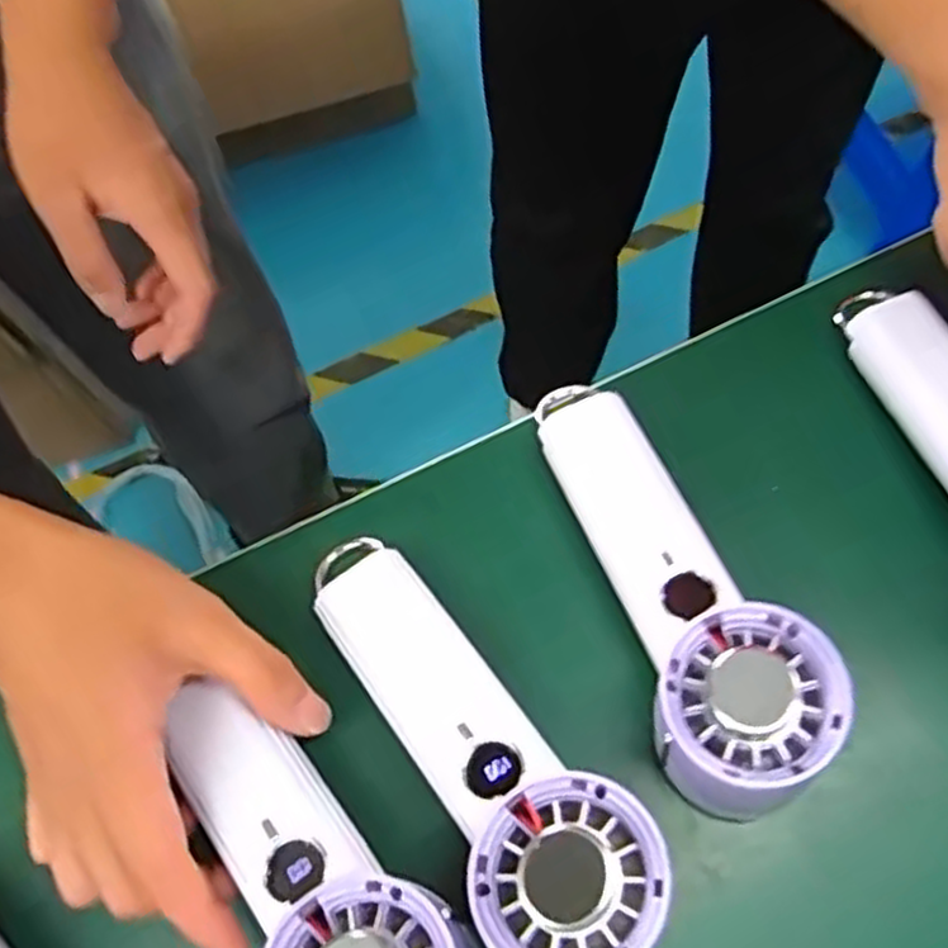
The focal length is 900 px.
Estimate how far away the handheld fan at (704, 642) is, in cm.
36.3
